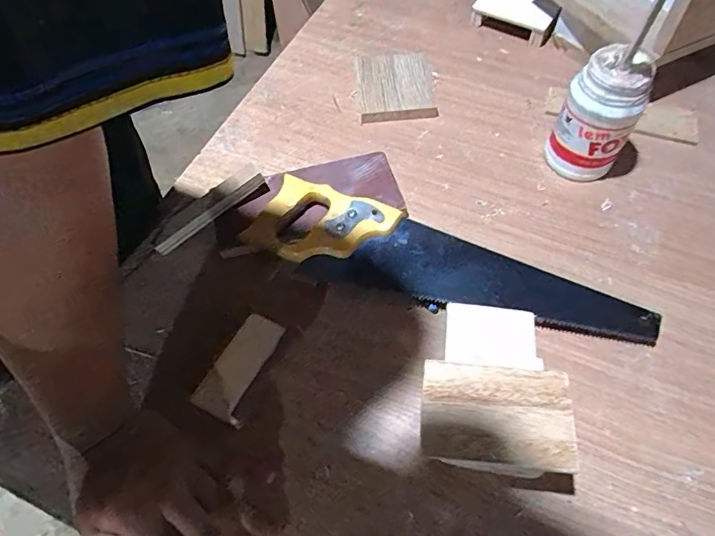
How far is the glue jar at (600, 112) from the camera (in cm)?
54.2
